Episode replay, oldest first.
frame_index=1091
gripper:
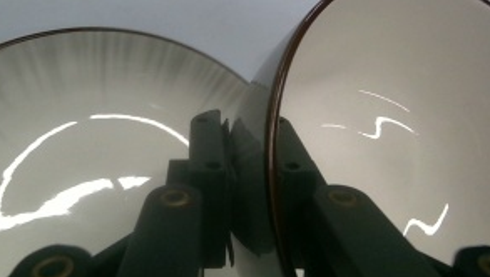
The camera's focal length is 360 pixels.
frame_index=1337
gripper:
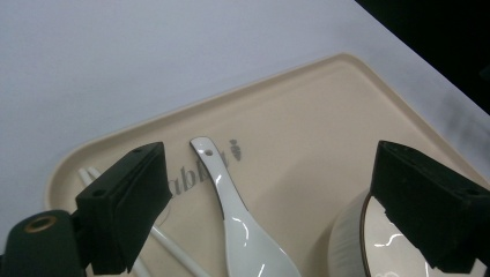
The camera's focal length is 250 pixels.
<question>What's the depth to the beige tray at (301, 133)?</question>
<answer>I'd say 249 millimetres.</answer>
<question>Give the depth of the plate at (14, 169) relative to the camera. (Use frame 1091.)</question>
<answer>The depth is 148 millimetres.</answer>
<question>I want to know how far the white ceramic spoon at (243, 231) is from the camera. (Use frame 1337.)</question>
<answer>168 millimetres.</answer>
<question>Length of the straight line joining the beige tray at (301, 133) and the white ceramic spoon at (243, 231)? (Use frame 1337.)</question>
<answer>About 120 millimetres, straight-line.</answer>
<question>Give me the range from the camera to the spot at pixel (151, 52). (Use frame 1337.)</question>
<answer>Estimated at 239 millimetres.</answer>
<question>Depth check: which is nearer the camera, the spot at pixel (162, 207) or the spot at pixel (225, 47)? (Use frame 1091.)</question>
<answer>The spot at pixel (162, 207), by the look of it.</answer>
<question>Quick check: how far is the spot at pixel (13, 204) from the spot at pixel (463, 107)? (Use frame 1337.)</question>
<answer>Straight line: 584 millimetres.</answer>
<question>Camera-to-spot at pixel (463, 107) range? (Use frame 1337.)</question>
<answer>Somewhere near 423 millimetres.</answer>
